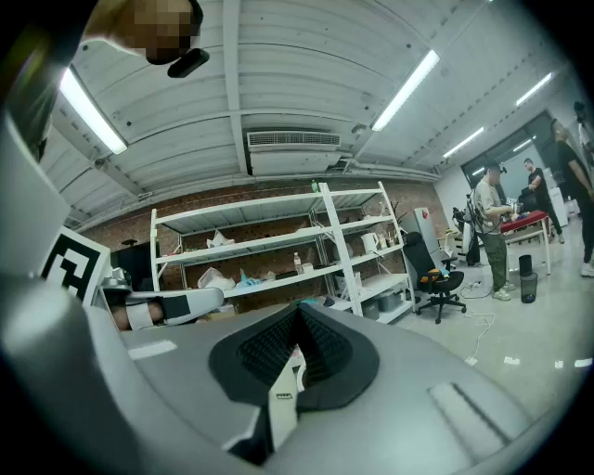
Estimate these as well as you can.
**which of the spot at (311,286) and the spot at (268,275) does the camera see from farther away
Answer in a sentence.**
Looking at the spot at (311,286) and the spot at (268,275), the one further back is the spot at (311,286).

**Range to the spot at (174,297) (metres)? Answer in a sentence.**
Looking through the camera, the spot at (174,297) is about 0.09 meters away.

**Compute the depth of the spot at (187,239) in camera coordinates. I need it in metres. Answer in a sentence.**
As far as I can tell, the spot at (187,239) is 1.67 meters from the camera.

